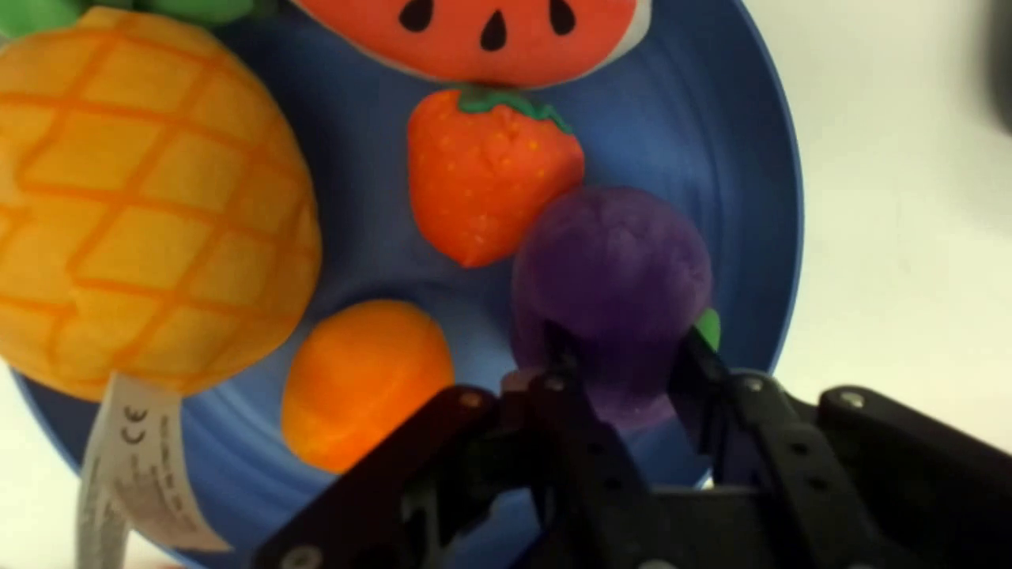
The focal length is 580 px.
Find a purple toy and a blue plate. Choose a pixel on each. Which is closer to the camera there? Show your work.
Purple toy: at (613, 277), depth ≈ 14.5 cm
Blue plate: at (680, 119), depth ≈ 21.3 cm
Depths: 14.5 < 21.3
Closer to the camera: purple toy
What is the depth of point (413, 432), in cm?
10.9
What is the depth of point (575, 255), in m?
0.148
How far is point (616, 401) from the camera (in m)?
0.156
